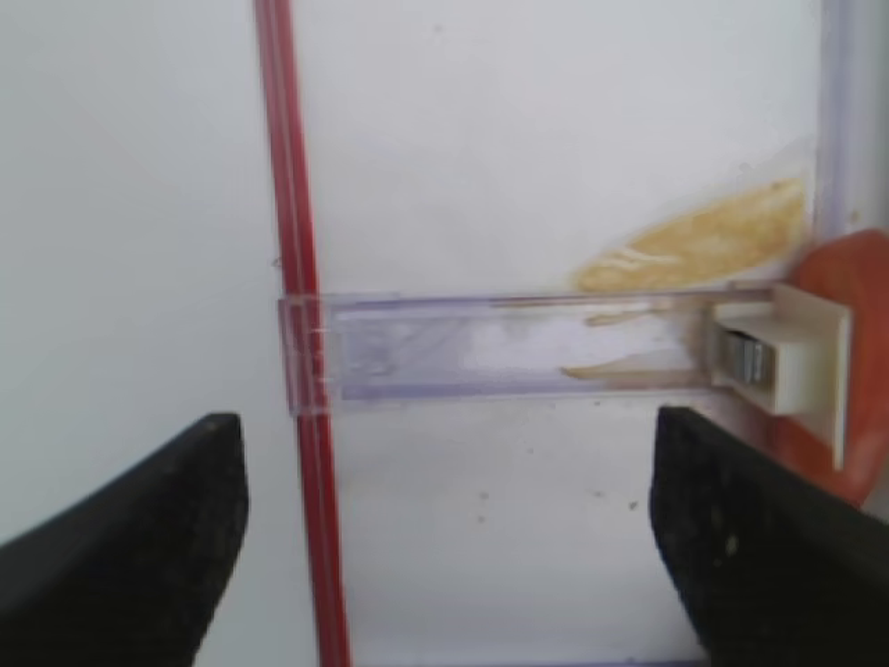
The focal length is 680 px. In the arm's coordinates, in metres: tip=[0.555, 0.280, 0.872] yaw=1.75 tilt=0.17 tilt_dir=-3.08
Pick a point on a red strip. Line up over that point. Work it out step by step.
Red strip: pixel (328, 582)
Going straight down, the gripper lands at: (439, 326)
Offset right in the image ≈ -0.039 m
Offset up in the image ≈ -0.092 m
Image right, in the arm's axes = (cos(yaw), sin(yaw)) = (cos(1.75), sin(1.75)) = (-0.178, 0.984)
Image up, in the arm's axes = (-sin(yaw), cos(yaw)) = (-0.984, -0.178)
Move = offset right × image right + offset up × image up = -0.039 × (-0.178, 0.984) + (-0.092) × (-0.984, -0.178) = (0.097, -0.022) m
New position = tip + move = (0.555, 0.280) + (0.097, -0.022) = (0.652, 0.258) m
Distance to move = √(0.097² + (-0.022)²) = 0.099 m
Lined up before moving (within 0.02 m)? 0.099 ≥ 0.02, so no
